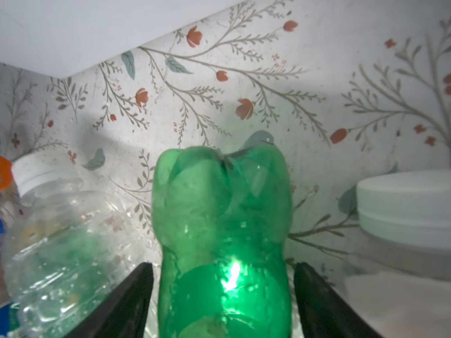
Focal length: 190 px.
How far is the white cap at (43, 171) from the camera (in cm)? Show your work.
True size ≈ 2.0 cm
Edge pixels: (38, 152), (47, 182)
Size in pixels = √((47 - 38)² + (182 - 152)²) = 31 px
Distance from the camera = focal length × true size / size in pixels = 190 × 2.0 / 31 = 12.3 cm
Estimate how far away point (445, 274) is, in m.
0.087
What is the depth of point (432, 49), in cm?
8.5
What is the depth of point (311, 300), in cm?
7.1
